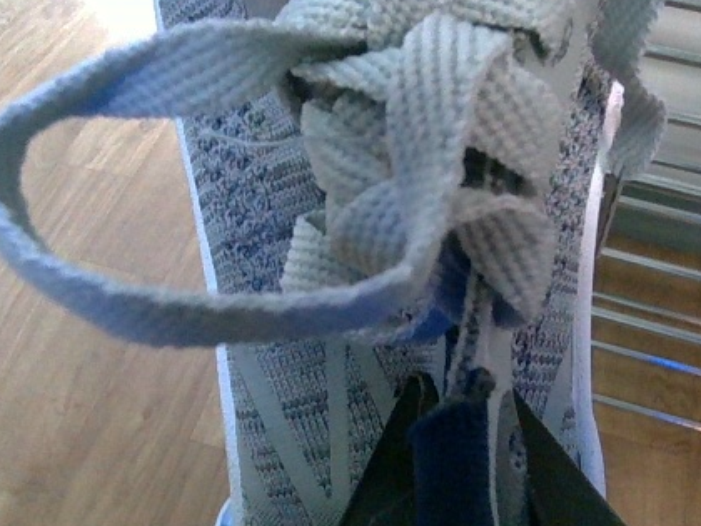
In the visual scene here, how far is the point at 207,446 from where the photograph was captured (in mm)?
642

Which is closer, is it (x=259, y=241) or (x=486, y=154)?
(x=486, y=154)

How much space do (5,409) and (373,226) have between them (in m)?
0.71

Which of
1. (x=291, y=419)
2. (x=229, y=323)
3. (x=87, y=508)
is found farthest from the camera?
(x=87, y=508)

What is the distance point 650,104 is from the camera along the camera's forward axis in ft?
0.35

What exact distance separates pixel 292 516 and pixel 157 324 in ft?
0.16

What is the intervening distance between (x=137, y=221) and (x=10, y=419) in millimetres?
273

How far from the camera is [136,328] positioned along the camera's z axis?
6.2cm

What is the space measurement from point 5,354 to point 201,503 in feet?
0.88

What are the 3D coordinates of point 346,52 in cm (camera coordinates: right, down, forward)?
(0.0, -2.1, 6.7)

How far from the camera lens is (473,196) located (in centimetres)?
6.3

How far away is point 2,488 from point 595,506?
0.69 metres

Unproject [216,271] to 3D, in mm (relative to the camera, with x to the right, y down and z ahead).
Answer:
(-21, 1, 107)

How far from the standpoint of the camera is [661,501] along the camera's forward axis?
58.2 cm

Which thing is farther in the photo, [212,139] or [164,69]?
[212,139]

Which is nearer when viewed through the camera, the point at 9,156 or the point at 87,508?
the point at 9,156

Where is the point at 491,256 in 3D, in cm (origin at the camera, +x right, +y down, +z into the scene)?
(1.4, -0.1, 6.6)

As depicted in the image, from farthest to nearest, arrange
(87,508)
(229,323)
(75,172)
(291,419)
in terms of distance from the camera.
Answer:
1. (75,172)
2. (87,508)
3. (291,419)
4. (229,323)

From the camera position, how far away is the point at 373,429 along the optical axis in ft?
0.30

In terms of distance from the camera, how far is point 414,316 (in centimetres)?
7.2

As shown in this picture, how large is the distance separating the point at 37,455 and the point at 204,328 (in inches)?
26.48

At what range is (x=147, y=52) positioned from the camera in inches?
2.54

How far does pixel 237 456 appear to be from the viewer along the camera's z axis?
0.10m
